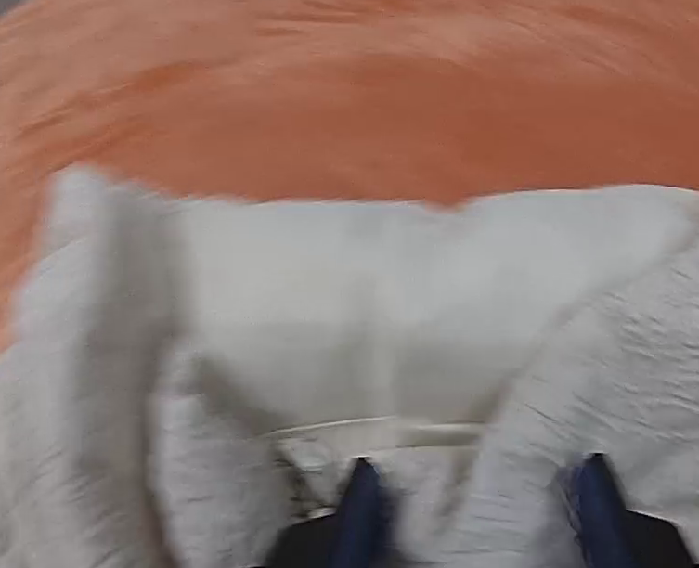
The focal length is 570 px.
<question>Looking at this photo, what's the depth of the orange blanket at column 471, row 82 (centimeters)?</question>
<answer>It's roughly 27.2 centimeters from the lens.</answer>
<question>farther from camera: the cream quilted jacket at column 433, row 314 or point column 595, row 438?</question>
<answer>The cream quilted jacket at column 433, row 314 is further.</answer>
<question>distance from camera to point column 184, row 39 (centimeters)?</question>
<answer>Point column 184, row 39 sits about 35.2 centimeters away.</answer>
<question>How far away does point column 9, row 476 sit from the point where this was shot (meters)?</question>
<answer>Estimated at 0.126 meters.</answer>
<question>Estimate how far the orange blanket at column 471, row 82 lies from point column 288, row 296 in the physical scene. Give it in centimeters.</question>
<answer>Approximately 17.7 centimeters.</answer>
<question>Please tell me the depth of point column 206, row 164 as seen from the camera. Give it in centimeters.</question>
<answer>That's 24.1 centimeters.</answer>
